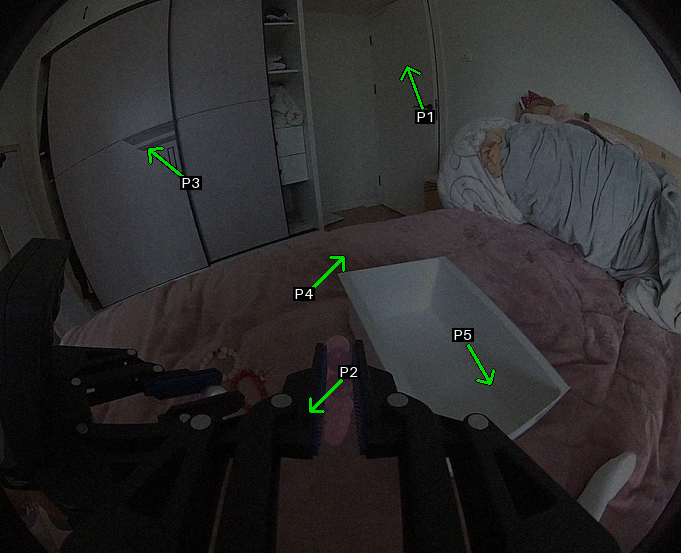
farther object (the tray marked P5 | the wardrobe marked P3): the wardrobe
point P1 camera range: 58.8in
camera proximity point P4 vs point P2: point P2
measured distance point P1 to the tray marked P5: 87.1in
